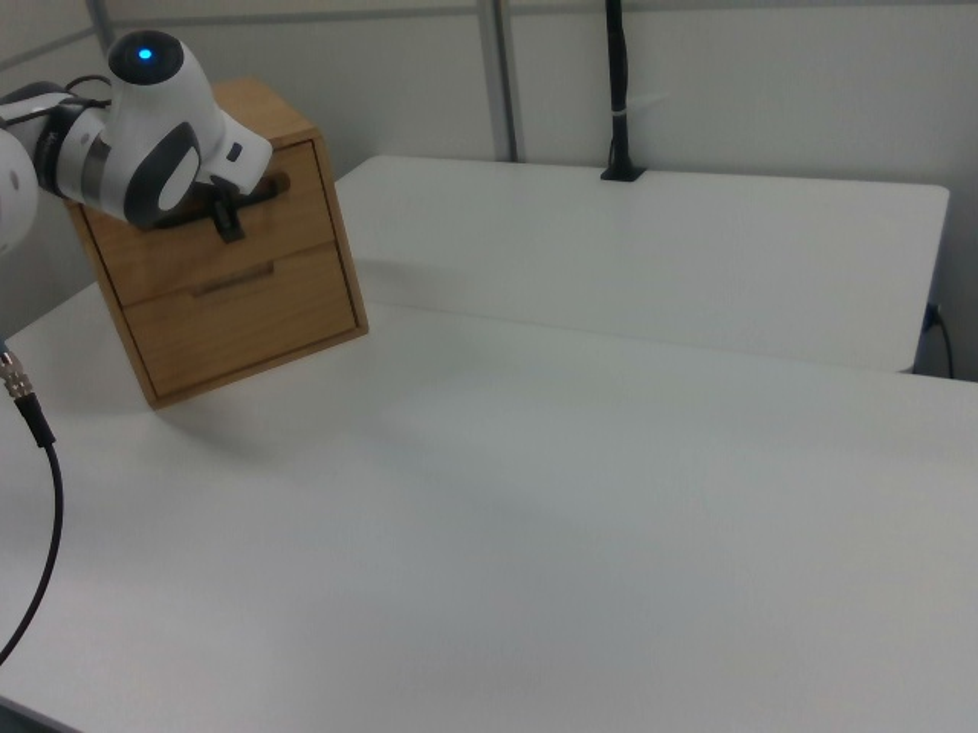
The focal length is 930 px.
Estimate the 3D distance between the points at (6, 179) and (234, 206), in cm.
46.9
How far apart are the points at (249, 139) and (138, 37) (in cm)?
16.7
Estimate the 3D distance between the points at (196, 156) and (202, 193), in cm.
14.1
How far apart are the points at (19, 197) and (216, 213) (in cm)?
45.6
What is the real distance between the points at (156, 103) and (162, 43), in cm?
6.0
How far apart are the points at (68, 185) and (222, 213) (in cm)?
22.7
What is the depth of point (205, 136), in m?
0.979
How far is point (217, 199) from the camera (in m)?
1.102
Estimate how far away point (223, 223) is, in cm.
110.9
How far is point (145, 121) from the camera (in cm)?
88.3
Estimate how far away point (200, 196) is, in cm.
108.7
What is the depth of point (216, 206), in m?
1.111
